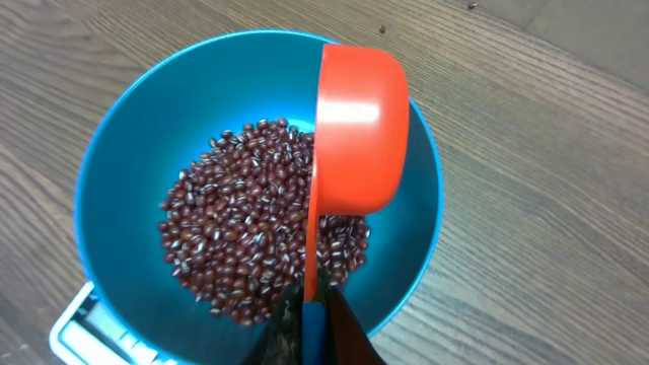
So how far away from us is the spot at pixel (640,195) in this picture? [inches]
10.4

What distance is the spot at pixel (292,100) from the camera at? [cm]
21.4

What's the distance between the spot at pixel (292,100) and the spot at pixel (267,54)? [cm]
3.6

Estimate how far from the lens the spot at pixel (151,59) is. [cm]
29.7

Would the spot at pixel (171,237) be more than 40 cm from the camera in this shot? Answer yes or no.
No.

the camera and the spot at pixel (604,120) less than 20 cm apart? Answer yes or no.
No.

